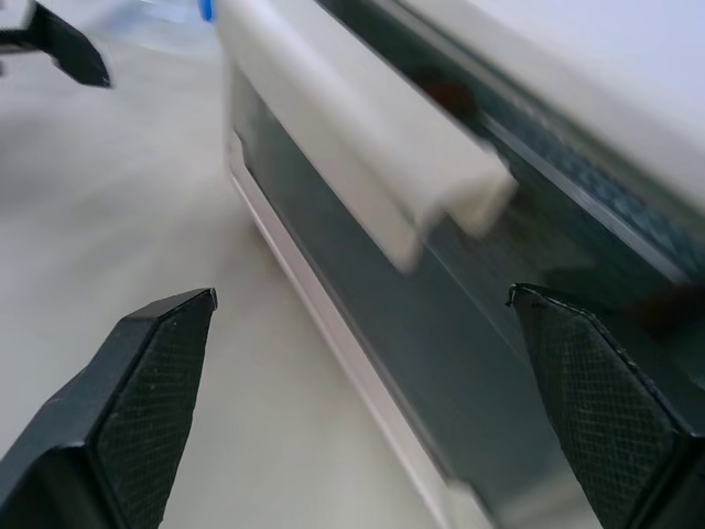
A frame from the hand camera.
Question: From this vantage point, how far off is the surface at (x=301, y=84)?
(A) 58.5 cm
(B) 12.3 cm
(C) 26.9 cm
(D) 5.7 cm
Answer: B

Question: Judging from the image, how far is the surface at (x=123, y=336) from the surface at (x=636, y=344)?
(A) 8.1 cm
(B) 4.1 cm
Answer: A

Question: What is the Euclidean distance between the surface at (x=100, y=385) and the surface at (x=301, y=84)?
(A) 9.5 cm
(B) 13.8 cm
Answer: A

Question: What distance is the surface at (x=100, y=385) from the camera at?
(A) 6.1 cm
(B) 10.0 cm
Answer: A

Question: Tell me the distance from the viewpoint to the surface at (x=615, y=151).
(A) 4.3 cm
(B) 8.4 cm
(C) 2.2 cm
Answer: B

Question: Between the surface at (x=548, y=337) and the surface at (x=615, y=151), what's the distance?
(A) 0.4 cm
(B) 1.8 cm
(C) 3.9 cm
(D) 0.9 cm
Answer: C

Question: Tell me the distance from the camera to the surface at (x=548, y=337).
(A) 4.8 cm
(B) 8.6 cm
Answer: B

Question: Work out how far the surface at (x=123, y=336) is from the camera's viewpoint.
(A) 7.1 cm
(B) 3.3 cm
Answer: A

